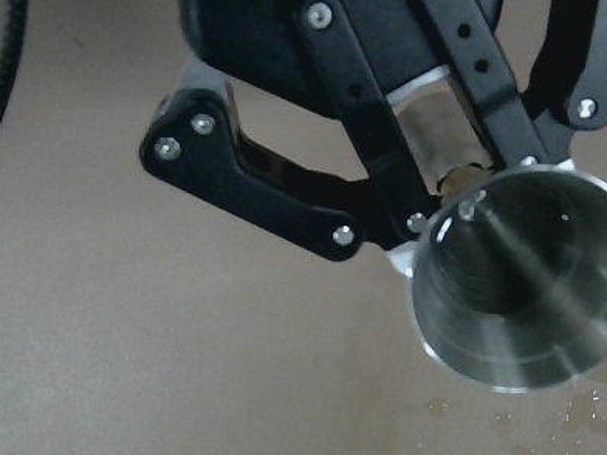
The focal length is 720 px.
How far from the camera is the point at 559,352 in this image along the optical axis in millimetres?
144

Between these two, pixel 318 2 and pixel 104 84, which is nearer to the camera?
pixel 318 2

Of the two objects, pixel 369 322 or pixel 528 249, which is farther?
pixel 369 322

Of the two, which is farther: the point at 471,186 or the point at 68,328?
the point at 68,328

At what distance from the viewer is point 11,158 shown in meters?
0.39

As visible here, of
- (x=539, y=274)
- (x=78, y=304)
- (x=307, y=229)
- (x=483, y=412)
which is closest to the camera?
(x=539, y=274)

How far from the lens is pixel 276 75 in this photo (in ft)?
0.54

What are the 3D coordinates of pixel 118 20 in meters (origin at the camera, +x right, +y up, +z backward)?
(-0.091, 0.102, -0.367)

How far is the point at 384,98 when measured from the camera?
0.16 metres

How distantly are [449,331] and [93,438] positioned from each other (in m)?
0.31

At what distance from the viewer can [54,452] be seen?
41.1 centimetres

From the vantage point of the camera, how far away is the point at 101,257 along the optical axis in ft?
1.27

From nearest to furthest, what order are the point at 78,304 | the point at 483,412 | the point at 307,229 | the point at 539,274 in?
the point at 539,274
the point at 307,229
the point at 483,412
the point at 78,304

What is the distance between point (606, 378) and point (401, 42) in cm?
26.2

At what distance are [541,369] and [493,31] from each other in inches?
2.97

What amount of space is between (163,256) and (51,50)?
117mm

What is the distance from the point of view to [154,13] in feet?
1.19

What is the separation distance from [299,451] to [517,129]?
268 mm

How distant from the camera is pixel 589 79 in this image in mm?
164

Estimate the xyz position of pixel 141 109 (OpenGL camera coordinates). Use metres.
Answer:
(-0.081, 0.060, -0.372)

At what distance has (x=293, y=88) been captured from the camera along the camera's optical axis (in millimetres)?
166

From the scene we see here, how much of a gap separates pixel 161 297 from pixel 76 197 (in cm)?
6.8

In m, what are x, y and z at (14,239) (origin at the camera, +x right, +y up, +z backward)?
(-0.153, -0.006, -0.395)
